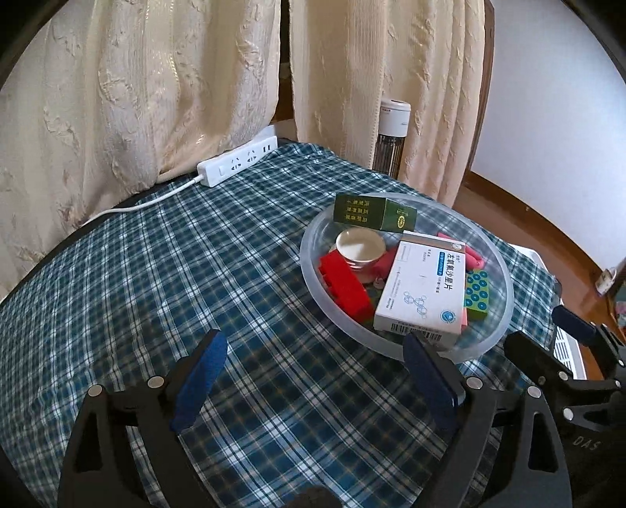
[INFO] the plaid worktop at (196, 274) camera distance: 24.4 centimeters.
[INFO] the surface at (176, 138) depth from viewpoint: 37.7 centimeters.
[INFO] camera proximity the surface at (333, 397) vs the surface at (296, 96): The surface at (333, 397).
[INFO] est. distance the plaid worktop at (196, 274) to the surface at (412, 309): 21.8 centimeters.
